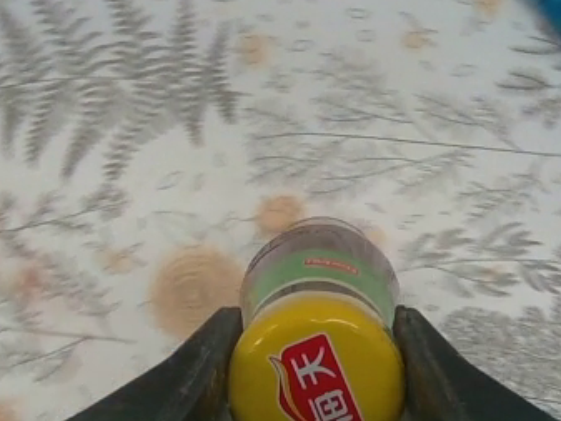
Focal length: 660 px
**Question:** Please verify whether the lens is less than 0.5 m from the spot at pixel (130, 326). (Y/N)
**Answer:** Y

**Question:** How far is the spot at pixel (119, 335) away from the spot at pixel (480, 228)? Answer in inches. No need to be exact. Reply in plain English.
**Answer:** The direct distance between the spot at pixel (119, 335) and the spot at pixel (480, 228) works out to 7 in.

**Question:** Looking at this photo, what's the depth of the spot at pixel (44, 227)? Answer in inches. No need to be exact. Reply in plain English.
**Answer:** The spot at pixel (44, 227) is at a depth of 13 in.

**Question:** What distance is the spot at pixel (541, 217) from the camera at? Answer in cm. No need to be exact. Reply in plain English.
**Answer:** The spot at pixel (541, 217) lies at roughly 31 cm from the camera.

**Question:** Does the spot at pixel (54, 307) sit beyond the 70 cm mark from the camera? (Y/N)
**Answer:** N

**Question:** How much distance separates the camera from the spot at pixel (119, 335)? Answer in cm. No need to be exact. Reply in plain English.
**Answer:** Along the camera's viewing axis, the spot at pixel (119, 335) is 32 cm out.

